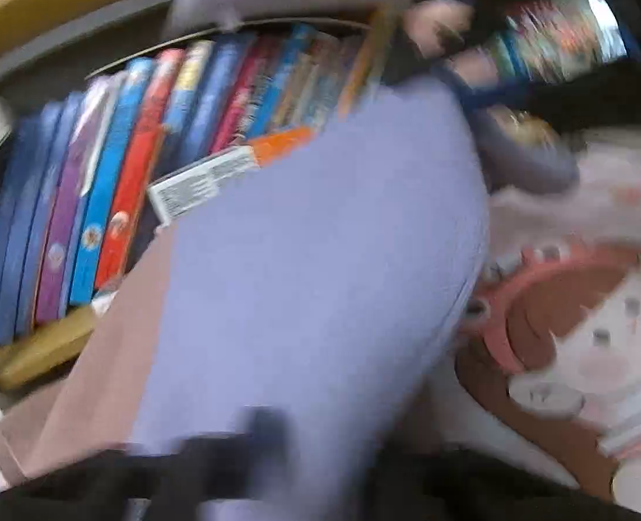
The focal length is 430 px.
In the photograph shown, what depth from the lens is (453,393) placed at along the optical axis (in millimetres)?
200

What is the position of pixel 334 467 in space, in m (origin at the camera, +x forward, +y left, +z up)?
(0.096, -0.004, -0.049)

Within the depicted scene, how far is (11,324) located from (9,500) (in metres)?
0.376

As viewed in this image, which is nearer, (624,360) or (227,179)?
(624,360)

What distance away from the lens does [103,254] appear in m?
0.370

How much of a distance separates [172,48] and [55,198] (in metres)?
0.179

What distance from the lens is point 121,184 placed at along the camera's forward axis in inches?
14.41

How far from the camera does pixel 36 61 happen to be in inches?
13.41

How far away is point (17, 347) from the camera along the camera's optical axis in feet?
1.091

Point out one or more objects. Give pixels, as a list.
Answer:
- lavender garment [321, 270]

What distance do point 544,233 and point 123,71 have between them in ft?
1.301

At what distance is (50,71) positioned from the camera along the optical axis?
36.5cm

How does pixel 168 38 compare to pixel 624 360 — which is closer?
pixel 624 360

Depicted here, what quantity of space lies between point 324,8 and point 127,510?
0.430m

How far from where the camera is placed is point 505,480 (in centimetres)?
7.3

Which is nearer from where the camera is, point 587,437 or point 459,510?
point 459,510

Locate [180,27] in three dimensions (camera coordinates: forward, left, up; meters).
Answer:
(0.351, 0.125, 0.222)

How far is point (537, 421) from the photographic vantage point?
16.6 centimetres
